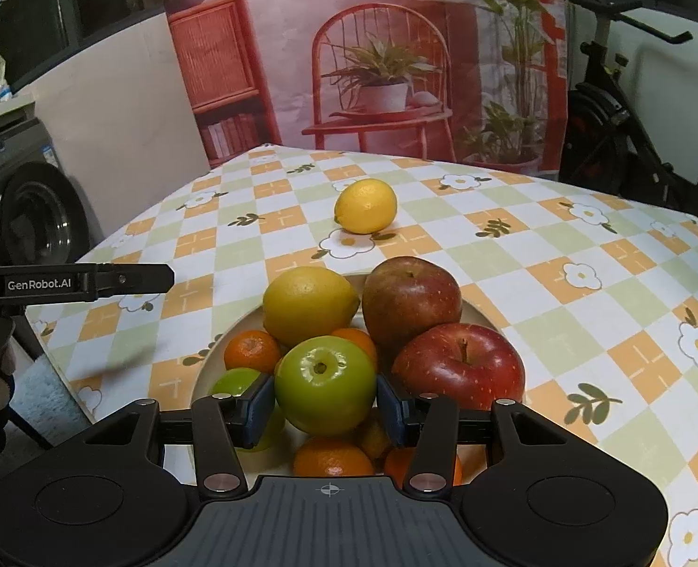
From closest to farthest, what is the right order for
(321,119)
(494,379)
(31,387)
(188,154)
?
(494,379) → (31,387) → (321,119) → (188,154)

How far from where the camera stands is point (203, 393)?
19.7cm

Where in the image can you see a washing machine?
[23, 205]

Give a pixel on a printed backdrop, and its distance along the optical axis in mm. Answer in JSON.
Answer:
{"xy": [365, 64], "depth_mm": 822}

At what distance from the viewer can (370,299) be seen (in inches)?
8.08

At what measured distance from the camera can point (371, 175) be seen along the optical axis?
0.491 m

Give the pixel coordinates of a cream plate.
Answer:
(206,374)

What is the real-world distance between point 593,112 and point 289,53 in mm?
1045

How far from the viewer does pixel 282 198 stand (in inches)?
18.28

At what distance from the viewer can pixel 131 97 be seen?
3.045 ft

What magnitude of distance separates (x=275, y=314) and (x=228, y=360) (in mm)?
42

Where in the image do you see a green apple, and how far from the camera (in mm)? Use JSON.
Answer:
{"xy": [326, 383], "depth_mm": 124}

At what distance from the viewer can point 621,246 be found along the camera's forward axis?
29.6cm

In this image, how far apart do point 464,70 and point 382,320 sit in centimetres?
100.9

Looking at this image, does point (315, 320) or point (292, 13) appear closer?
point (315, 320)

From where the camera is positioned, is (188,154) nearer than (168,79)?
No

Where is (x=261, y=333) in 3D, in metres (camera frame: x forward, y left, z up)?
(0.217, 0.055, -0.032)

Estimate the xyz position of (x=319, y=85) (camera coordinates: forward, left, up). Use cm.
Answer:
(83.4, 7.1, 53.4)

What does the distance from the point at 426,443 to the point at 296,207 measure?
1.298 feet

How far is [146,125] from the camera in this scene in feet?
3.302

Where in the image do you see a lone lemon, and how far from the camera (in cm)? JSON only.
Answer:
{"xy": [365, 206], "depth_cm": 32.8}

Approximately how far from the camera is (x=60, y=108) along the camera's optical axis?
0.837m

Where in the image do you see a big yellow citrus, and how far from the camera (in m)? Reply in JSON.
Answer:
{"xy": [309, 306], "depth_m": 0.210}
